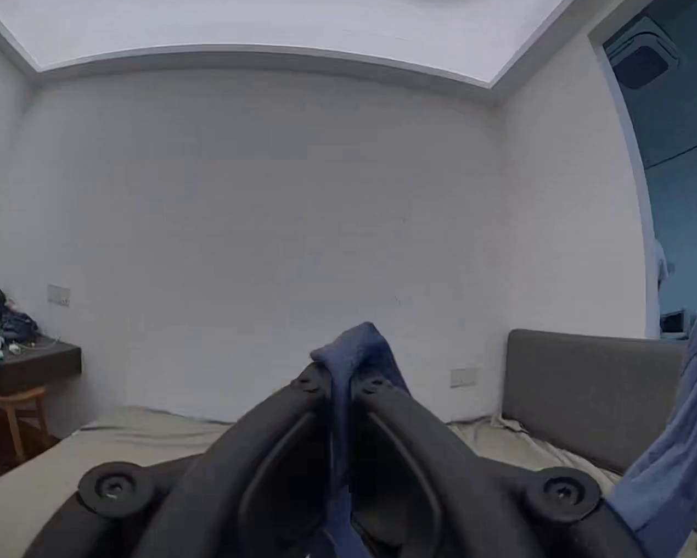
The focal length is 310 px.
Question: Roughly how much farther back than pixel (x=565, y=230) is pixel (x=448, y=405)?
[A] 1.9 feet [B] 0.6 feet [C] 0.3 feet [D] 1.0 feet
Answer: [D] 1.0 feet

Question: Roughly how much farther back than pixel (x=554, y=275) is pixel (x=473, y=205)?
[A] 0.1 feet [B] 1.0 feet [C] 0.2 feet [D] 0.5 feet
Answer: [B] 1.0 feet

Question: Roughly how much farther back than pixel (x=590, y=299) is pixel (x=117, y=174)?
[A] 0.2 feet [B] 0.8 feet [C] 0.5 feet [D] 0.4 feet
Answer: [B] 0.8 feet

